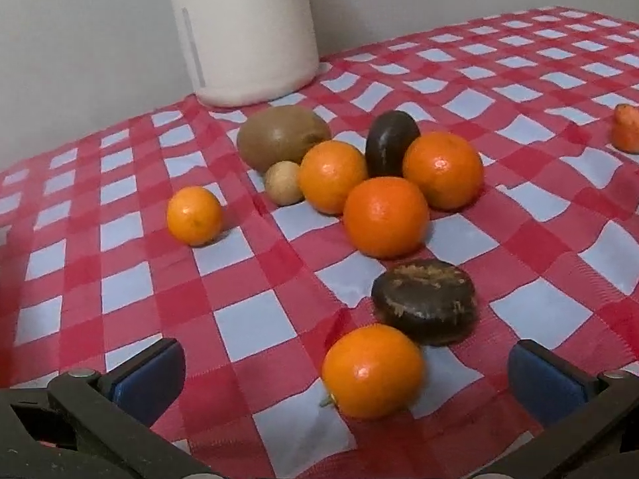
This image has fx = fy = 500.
For the red-and-white checked tablecloth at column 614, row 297 and the dark oval fruit at column 392, row 142, which is farther from the camera? Answer in a sentence.
Answer:
The dark oval fruit is further away.
Work out how far the small red-orange fruit at column 631, row 128 is from the camera's viewpoint. I need it in millimeters. Tell me briefly.
Answer:
Looks like 268 millimeters.
What is the true length of the brown fuzzy kiwi, not its size in pixels? I need it in millimeters. Answer in a sentence.
Answer:
I'd say 56 millimeters.
What is the distance between the brown fuzzy kiwi at column 284, row 136 and the small tan round fruit at column 283, row 182, measured point to point? I need it in millimeters. Answer in a sentence.
Answer:
It comes to 32 millimeters.
How far into the scene is the brown fuzzy kiwi, counting from the camera? I need it in millimeters. Tell me briefly.
Answer:
Looks like 283 millimeters.
